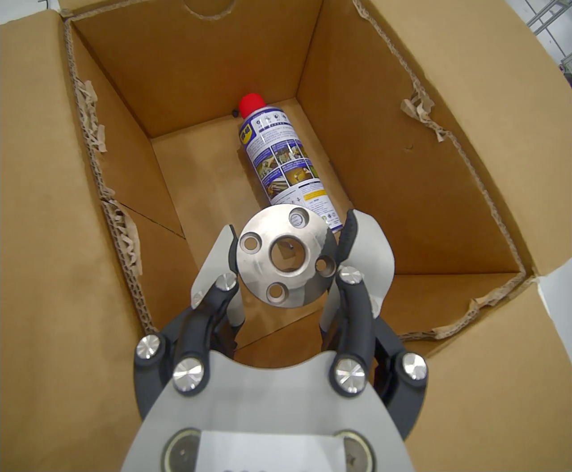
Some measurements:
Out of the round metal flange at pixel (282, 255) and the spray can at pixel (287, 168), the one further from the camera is the round metal flange.
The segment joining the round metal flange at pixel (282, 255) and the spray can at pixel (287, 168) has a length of 10.1 centimeters.
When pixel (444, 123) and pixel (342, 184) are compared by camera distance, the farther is pixel (342, 184).
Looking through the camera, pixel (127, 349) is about 9.5 centimeters away.
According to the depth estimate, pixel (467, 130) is 14.2 centimeters from the camera.
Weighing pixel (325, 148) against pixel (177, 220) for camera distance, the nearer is pixel (177, 220).
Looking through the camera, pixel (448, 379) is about 11.1 centimeters away.
